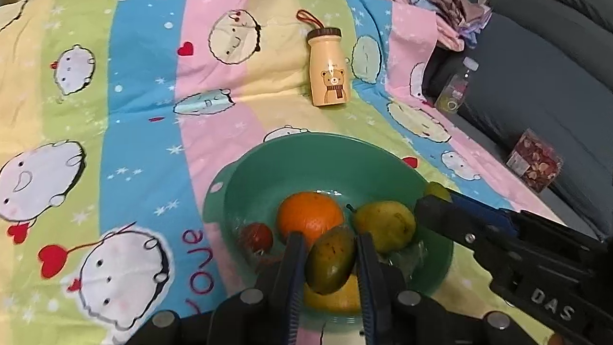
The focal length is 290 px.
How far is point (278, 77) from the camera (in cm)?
51.3
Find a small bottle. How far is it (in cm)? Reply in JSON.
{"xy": [330, 75], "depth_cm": 48.6}
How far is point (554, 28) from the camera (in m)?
0.632
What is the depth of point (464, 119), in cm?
75.0
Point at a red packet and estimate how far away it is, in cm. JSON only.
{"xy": [535, 159], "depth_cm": 55.1}
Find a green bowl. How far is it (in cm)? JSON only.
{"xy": [357, 172], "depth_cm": 33.3}
